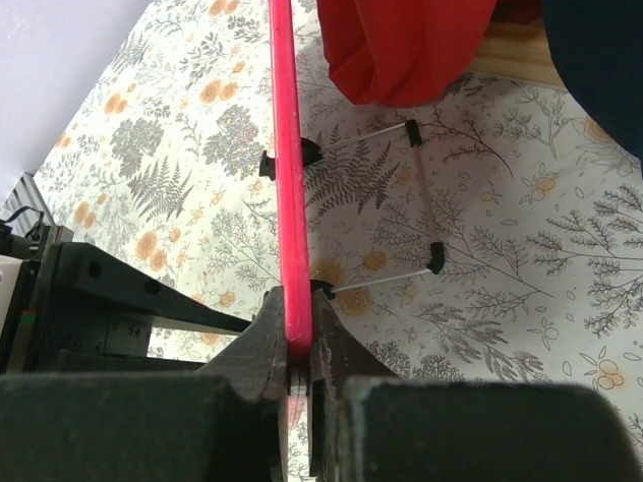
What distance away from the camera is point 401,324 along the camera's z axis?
1.175 feet

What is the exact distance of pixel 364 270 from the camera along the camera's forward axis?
0.393 meters

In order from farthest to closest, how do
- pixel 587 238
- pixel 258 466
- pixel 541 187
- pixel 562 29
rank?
pixel 541 187, pixel 587 238, pixel 562 29, pixel 258 466

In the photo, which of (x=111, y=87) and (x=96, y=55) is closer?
(x=111, y=87)

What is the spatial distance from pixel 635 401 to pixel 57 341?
0.315m

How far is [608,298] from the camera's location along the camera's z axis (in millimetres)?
292

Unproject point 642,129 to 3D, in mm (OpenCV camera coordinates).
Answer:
(165, -57, 233)

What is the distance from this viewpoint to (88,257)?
184mm

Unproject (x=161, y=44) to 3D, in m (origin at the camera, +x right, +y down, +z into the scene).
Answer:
(-0.280, -0.343, 0.757)

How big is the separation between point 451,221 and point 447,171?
0.047 metres

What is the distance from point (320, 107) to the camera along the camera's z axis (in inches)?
19.37

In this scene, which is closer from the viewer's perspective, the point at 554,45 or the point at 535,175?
the point at 554,45

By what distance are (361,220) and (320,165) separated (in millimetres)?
87

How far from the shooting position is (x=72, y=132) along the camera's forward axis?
82.9 centimetres

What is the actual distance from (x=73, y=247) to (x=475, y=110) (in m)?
0.338

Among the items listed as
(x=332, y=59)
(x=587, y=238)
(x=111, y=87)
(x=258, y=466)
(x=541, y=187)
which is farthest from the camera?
(x=111, y=87)

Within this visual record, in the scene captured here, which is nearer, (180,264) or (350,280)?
(350,280)

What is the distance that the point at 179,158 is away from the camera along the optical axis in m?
0.605

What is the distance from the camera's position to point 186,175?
583 millimetres

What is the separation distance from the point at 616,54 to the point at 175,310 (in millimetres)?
249

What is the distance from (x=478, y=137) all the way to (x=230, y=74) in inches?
14.75

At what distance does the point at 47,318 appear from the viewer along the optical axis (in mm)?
173

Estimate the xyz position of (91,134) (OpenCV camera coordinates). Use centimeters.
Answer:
(-42.1, -19.4, 78.6)
